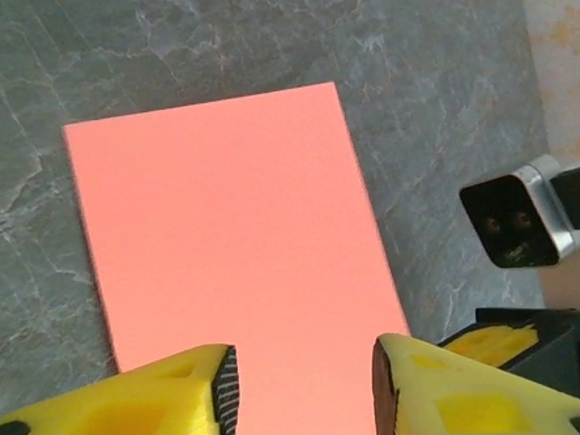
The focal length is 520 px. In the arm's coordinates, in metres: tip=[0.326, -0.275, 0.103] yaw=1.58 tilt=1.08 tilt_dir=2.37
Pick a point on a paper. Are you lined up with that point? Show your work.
Paper: pixel (233, 234)
Where the gripper would land if lowered vertically: (66, 339)
Error right in the picture ≈ 0.063 m
Error up in the picture ≈ 0.035 m
Picture right, in the arm's axes = (cos(yaw), sin(yaw)) = (cos(1.58), sin(1.58)) = (-0.009, 1.000)
Picture up, in the arm's axes = (-sin(yaw), cos(yaw)) = (-1.000, -0.009)
Move = error right × picture right + error up × picture up = 0.063 × (-0.009, 1.000) + 0.035 × (-1.000, -0.009) = (-0.036, 0.063) m
New position = tip + move = (0.326, -0.275) + (-0.036, 0.063) = (0.290, -0.212) m
Length of the move = √((-0.036)² + 0.063²) = 0.073 m
Lined up (within 0.02 m)? 0.073 ≥ 0.02, so no
